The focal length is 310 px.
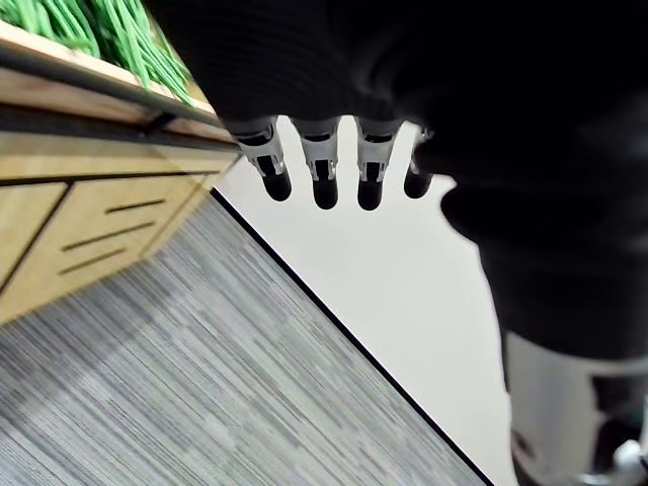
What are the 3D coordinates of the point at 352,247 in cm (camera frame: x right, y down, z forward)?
(9.7, -2.3, 145.6)

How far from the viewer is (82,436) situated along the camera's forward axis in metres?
0.80

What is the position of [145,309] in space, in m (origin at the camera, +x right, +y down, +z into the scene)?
(-0.640, 0.194, 1.049)

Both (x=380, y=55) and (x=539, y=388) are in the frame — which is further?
(x=539, y=388)

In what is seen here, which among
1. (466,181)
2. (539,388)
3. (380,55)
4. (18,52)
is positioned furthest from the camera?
(18,52)

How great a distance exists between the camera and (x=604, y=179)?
0.07 m

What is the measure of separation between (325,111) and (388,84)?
0.088 feet

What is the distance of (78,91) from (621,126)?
50.8 cm

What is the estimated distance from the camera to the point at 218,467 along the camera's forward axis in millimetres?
983

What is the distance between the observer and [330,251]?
148.6 centimetres

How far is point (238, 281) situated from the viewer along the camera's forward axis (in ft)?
4.42

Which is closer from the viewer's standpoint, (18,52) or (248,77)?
(248,77)

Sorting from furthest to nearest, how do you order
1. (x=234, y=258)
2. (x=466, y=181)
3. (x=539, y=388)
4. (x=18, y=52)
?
(x=234, y=258), (x=18, y=52), (x=539, y=388), (x=466, y=181)

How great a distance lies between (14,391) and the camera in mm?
738

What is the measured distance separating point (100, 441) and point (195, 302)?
492 millimetres

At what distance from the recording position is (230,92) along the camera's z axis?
0.281 feet

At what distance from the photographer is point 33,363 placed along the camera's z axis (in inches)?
31.06

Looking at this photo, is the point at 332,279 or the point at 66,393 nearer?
the point at 66,393

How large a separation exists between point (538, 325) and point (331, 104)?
9.8 centimetres

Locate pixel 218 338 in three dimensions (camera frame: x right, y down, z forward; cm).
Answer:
(-43.9, 33.1, 117.7)

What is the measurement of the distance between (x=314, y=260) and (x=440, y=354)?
0.79 meters

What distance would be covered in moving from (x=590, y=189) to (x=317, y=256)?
4.737 feet

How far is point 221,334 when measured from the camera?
1193 millimetres
